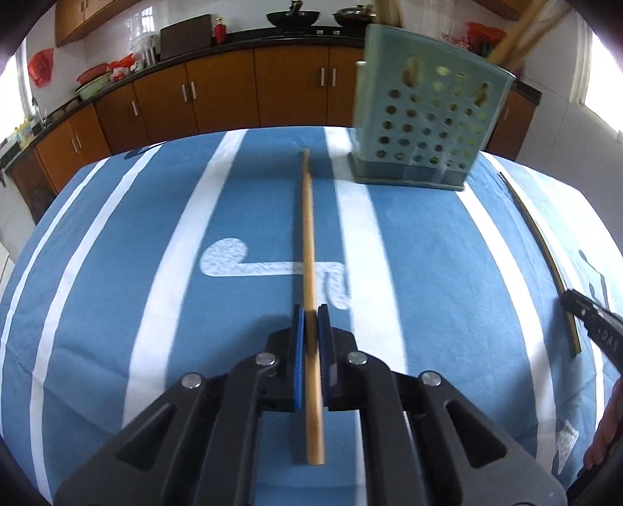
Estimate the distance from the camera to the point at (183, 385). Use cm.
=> From where the picture was taken, the point at (183, 385) is about 6.1 cm away.
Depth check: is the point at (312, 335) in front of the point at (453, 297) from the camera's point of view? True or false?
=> true
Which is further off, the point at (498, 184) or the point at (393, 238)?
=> Of the point at (498, 184) and the point at (393, 238), the camera is farther from the point at (498, 184).
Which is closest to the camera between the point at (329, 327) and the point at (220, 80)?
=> In this photo, of the point at (329, 327) and the point at (220, 80), the one closer to the camera is the point at (329, 327).
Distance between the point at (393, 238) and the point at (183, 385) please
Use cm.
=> From the point at (393, 238) to the point at (183, 385) it is 16.0 cm.
